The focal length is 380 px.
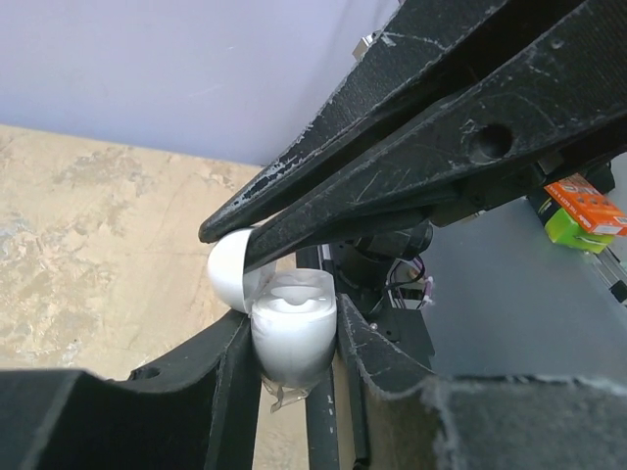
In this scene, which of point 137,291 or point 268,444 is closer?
point 268,444

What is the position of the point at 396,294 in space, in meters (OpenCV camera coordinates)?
(0.103, 0.075, 0.512)

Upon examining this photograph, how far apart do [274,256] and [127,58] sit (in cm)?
60.3

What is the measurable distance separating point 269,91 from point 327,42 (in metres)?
0.119

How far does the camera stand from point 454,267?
1.932ft

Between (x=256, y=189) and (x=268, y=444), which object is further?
(x=268, y=444)

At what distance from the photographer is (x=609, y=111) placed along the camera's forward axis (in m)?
0.071

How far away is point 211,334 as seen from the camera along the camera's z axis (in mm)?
97

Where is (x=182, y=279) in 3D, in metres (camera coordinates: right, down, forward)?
(-0.163, 0.049, 0.453)

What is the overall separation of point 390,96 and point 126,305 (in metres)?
0.403

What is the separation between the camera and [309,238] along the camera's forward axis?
11.4cm

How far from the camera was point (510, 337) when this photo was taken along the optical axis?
51.2 cm

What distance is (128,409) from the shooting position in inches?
1.63

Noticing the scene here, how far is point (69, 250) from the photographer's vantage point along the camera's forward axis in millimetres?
439

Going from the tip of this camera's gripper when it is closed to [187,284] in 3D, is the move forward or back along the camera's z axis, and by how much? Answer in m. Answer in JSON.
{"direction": "forward", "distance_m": 0.300}

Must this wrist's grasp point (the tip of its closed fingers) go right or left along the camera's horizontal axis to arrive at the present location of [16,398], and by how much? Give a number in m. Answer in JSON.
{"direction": "left", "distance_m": 0.017}

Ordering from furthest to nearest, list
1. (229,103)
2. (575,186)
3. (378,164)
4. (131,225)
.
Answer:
(575,186) → (229,103) → (131,225) → (378,164)

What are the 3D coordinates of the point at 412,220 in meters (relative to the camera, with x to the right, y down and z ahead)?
(0.033, -0.006, 0.137)

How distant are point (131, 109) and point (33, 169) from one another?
17.7 cm

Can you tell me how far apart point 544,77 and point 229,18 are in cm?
57.8

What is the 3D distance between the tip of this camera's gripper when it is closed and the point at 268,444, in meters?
0.259

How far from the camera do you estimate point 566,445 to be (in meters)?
0.030

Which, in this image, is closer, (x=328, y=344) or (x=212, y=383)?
(x=212, y=383)

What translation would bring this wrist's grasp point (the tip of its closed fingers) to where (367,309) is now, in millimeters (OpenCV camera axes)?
(67, 64, 323)

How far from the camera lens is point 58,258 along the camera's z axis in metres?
0.427

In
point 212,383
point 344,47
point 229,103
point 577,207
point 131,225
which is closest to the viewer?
point 212,383

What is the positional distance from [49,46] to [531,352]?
31.54 inches
